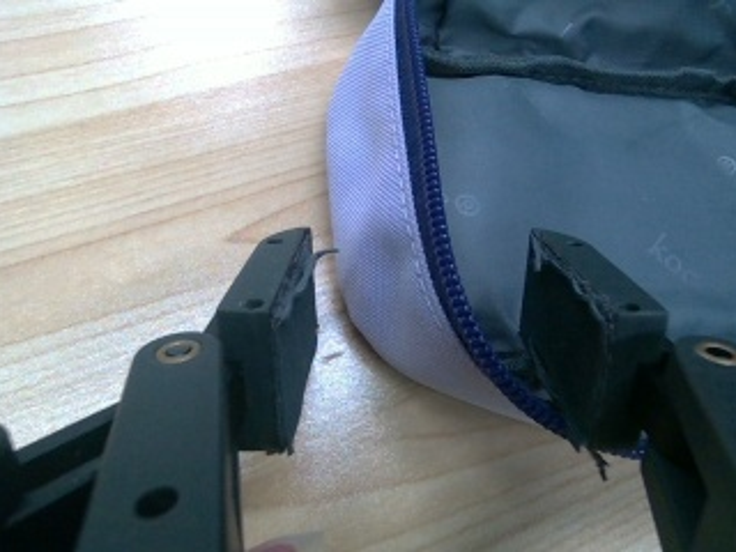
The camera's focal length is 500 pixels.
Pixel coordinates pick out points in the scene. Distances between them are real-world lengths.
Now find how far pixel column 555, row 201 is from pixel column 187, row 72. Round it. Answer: About 11 centimeters.
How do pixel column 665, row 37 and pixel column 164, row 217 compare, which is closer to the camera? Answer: Pixel column 164, row 217.
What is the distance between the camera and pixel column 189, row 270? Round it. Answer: About 12 centimeters.
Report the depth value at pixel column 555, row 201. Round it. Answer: About 13 centimeters.
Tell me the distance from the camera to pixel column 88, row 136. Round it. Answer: About 13 centimeters.
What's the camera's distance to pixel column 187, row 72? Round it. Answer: About 14 centimeters.
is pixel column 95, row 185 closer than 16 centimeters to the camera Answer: Yes.
